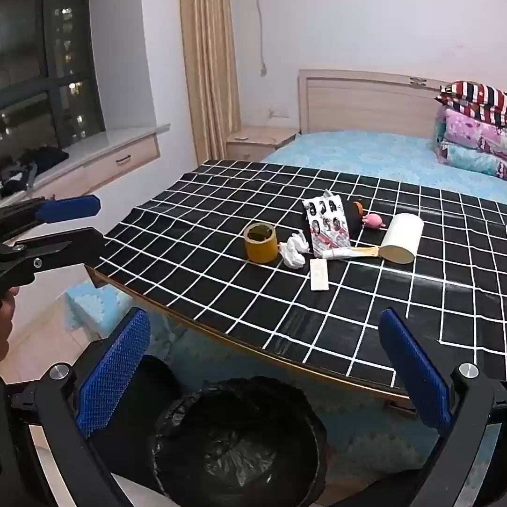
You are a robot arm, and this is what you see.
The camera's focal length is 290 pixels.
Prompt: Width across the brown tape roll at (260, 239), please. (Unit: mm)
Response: 46 millimetres

